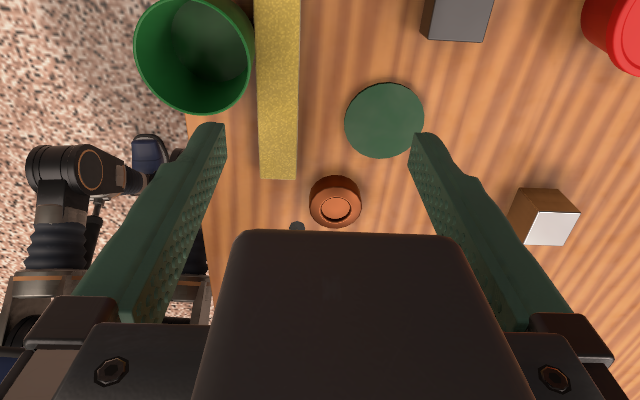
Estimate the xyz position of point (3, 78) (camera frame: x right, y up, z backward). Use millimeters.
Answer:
(-923, 354, -1100)

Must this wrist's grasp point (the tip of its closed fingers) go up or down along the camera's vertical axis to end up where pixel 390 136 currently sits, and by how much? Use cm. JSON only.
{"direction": "up", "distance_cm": 3.7}

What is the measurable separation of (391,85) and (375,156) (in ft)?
0.235

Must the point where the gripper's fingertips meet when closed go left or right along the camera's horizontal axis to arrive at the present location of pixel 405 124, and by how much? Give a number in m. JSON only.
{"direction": "right", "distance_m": 0.082}

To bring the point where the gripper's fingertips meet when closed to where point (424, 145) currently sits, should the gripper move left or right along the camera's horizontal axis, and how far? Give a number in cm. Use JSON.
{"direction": "right", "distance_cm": 4.3}

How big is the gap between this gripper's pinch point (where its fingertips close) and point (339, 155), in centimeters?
21.9

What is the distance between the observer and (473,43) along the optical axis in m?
0.325

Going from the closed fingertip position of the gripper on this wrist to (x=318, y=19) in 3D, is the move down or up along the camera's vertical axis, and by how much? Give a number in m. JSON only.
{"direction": "up", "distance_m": 0.125}

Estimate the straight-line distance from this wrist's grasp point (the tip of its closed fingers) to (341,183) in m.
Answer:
0.218

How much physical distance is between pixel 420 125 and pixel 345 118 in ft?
0.237

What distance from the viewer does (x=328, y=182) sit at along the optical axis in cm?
38.7

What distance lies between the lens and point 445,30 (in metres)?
0.291

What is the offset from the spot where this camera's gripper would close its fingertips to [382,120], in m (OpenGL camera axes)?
(0.059, 0.051, -0.189)

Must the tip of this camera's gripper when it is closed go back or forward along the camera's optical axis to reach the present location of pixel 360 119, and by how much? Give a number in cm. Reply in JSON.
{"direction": "forward", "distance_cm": 18.8}

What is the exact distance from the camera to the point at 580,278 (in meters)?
0.490

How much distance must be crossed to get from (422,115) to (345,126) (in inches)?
2.86

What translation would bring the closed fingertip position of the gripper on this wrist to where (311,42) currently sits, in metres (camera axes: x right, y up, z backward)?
(-0.007, 0.110, -0.155)

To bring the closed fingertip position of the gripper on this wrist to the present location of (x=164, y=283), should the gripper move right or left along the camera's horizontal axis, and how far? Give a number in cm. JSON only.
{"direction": "left", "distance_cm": 3.9}

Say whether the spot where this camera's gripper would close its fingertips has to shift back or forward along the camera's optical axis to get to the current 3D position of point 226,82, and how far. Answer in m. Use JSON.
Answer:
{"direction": "forward", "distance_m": 0.161}

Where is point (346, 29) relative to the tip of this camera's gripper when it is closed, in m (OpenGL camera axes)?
(0.023, 0.119, -0.150)
